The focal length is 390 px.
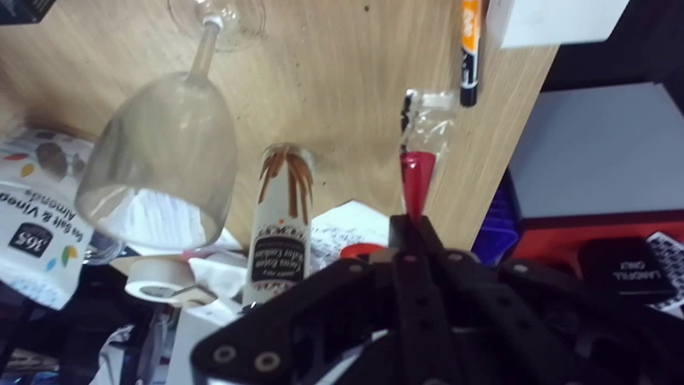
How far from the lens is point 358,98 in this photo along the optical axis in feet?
1.428

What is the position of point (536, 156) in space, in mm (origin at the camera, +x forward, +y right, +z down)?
(1094, 544, -105)

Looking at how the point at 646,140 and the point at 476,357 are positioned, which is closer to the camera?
the point at 476,357

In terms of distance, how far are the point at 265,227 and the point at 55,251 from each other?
246mm

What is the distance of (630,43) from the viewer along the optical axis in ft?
3.801

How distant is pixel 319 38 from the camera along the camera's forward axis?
37.0 cm

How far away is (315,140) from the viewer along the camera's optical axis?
49.6 cm

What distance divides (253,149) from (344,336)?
41.8 cm

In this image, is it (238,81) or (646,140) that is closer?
(238,81)

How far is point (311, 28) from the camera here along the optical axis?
0.361m

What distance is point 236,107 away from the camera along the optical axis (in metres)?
0.447

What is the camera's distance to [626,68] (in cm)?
122.6

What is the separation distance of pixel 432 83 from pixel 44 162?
0.441 m

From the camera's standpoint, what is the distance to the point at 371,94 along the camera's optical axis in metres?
0.431

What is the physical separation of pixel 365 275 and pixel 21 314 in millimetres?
2102

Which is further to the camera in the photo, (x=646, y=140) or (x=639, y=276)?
(x=646, y=140)

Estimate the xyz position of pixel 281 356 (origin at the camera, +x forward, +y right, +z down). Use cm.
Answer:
(8.6, -1.3, 3.6)
